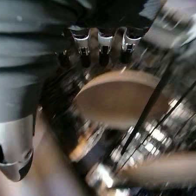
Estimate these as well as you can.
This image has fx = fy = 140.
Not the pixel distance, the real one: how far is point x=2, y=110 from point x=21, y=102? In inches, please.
0.4in
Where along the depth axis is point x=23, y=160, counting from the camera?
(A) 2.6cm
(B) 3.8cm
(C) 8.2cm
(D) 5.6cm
(C) 8.2cm
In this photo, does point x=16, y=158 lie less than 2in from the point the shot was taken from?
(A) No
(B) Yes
(A) No
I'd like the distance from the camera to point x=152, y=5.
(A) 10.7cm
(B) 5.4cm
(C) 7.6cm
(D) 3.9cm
(C) 7.6cm
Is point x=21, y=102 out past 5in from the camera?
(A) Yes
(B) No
(B) No
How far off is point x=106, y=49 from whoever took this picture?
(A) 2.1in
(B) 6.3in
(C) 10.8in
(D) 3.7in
(B) 6.3in
